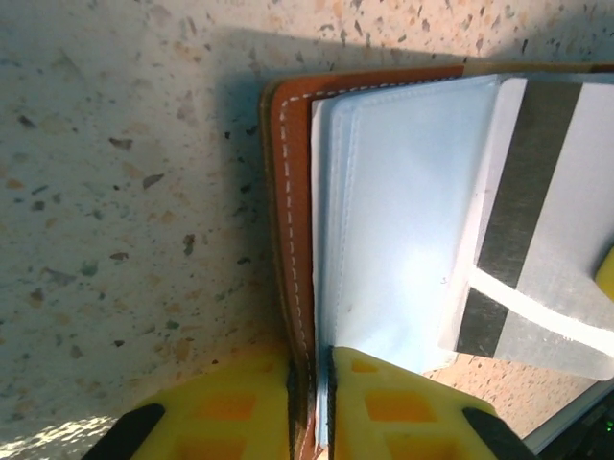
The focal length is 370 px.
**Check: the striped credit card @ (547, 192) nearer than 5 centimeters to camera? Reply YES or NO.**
NO

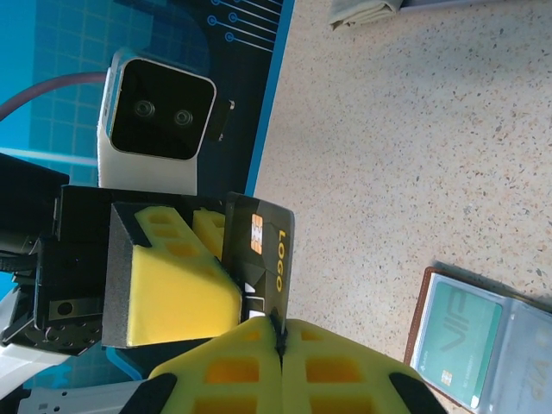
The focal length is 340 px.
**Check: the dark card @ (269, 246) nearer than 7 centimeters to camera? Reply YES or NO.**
NO

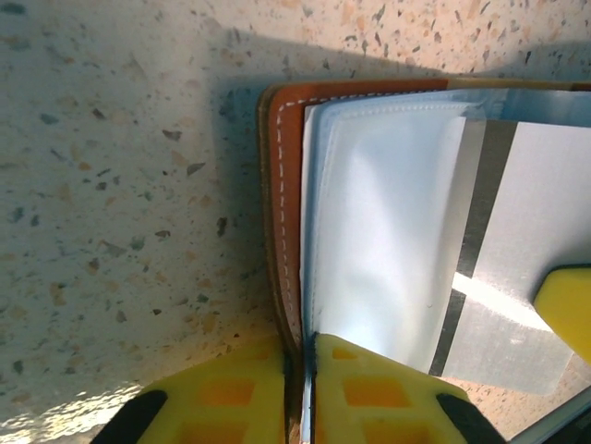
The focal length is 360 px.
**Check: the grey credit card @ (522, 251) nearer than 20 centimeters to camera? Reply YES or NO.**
YES

